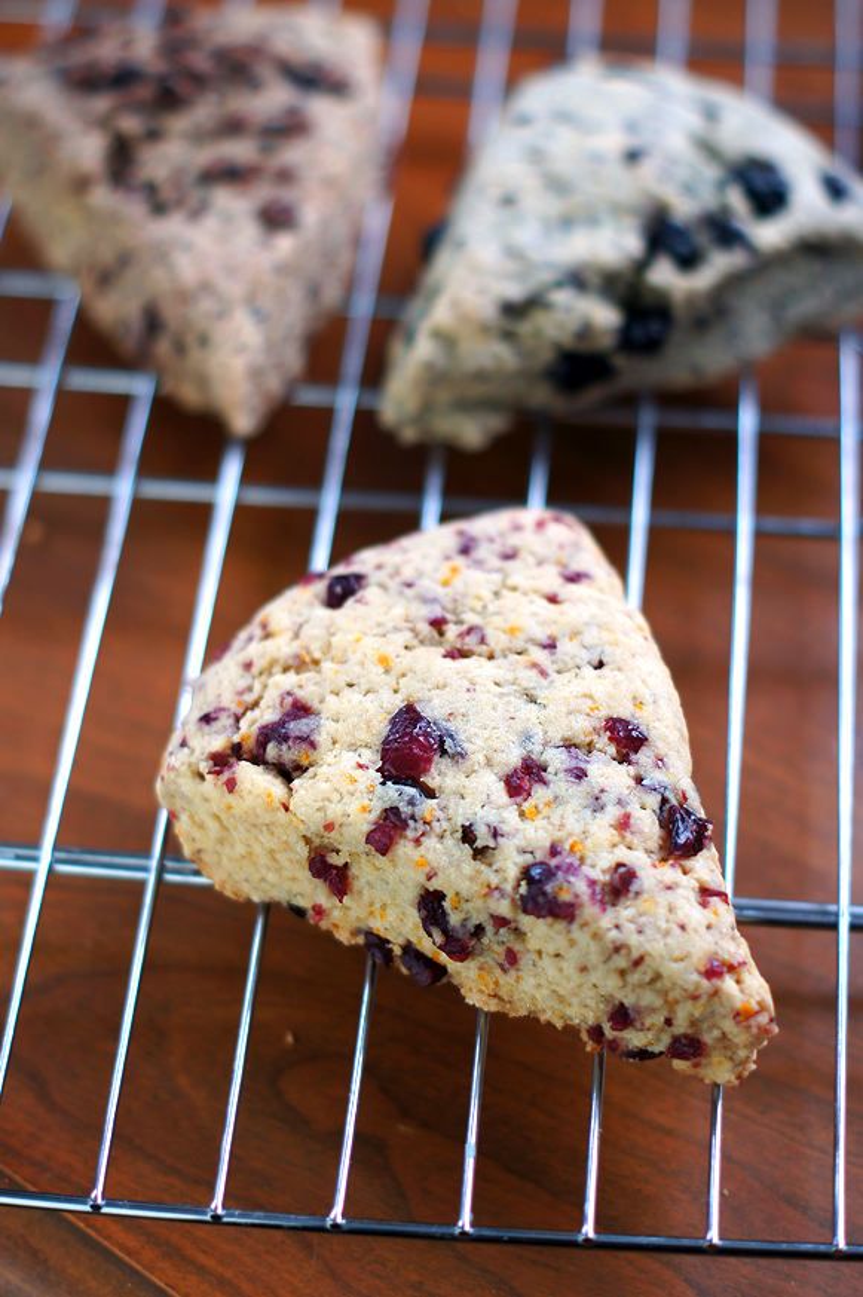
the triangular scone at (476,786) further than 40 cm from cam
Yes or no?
No.
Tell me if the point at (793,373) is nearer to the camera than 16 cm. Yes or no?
No.
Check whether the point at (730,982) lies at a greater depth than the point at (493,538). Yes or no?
No.
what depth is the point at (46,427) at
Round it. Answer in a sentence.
The distance from the camera to the point at (46,427) comes out to 30 cm.
